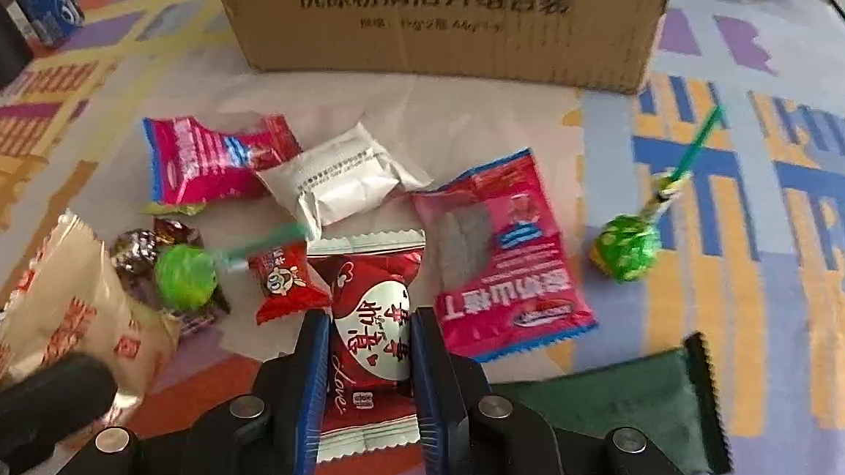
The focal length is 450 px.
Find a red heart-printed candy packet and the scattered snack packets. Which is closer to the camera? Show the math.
Red heart-printed candy packet: pixel (370, 340), depth ≈ 10.5 cm
Scattered snack packets: pixel (362, 200), depth ≈ 17.7 cm
Compare the depths: 10.5 < 17.7
Answer: red heart-printed candy packet
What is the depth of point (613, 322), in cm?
14.1
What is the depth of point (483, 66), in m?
0.217
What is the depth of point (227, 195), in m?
0.196
